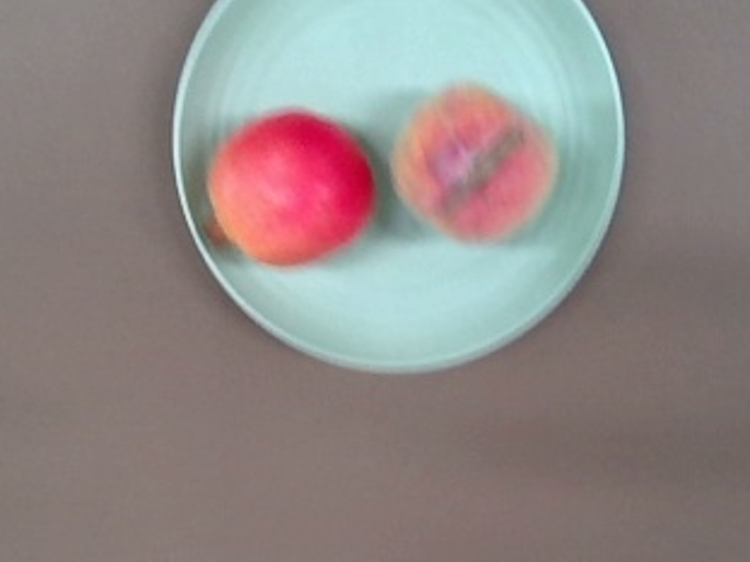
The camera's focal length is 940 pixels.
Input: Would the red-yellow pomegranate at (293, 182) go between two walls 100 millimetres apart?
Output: yes
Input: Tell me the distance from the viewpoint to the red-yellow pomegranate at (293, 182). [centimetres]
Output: ~43.2 centimetres
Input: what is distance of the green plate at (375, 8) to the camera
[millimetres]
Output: ~465 millimetres
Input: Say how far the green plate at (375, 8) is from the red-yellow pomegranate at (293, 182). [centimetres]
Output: ~10.8 centimetres
